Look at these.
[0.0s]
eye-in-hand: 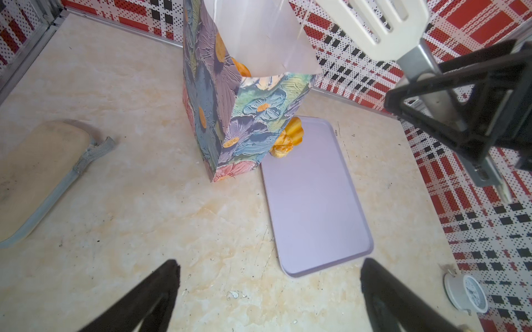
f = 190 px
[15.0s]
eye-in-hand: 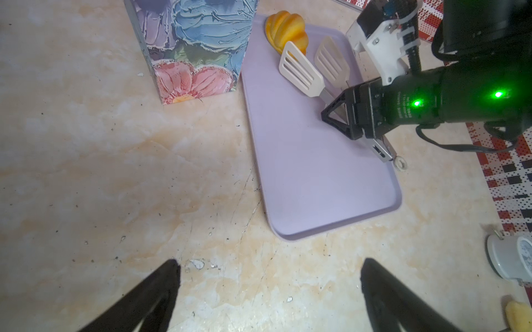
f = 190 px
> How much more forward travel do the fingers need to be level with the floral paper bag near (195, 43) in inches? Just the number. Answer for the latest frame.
6.7
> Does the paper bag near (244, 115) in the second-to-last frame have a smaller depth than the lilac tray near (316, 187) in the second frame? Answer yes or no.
yes
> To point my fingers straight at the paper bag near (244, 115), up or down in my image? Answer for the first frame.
up
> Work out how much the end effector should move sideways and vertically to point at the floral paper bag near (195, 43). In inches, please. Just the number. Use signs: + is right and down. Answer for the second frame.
[-3.0, -4.2]
